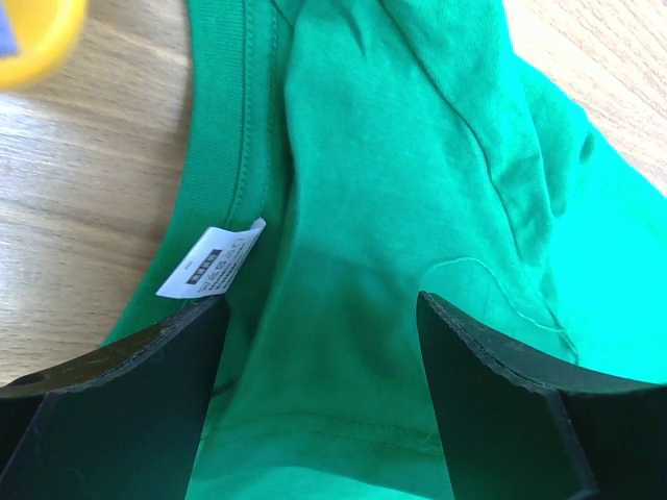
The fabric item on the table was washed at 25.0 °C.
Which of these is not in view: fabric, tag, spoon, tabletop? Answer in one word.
Spoon

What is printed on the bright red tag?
The tag is white, with dark printing.

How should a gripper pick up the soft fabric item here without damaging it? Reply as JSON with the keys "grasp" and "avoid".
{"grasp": "pinch a raised fold of the fabric and lift slowly", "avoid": "pulling on the sewn-in tag"}

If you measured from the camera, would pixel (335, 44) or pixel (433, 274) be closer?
Pixel (335, 44) sits closer.

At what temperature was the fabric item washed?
It was washed at 25.0 °C.

